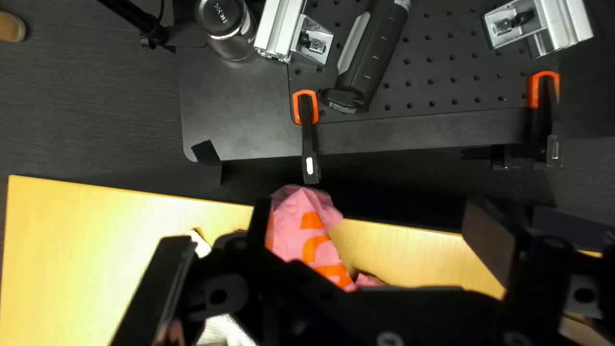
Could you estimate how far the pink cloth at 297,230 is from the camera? 42.1 centimeters
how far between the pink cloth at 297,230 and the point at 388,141 15.9 centimeters
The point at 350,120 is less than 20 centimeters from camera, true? no
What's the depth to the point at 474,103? 43.2 centimeters
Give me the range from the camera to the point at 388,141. 44.3 centimeters
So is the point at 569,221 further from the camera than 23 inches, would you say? yes
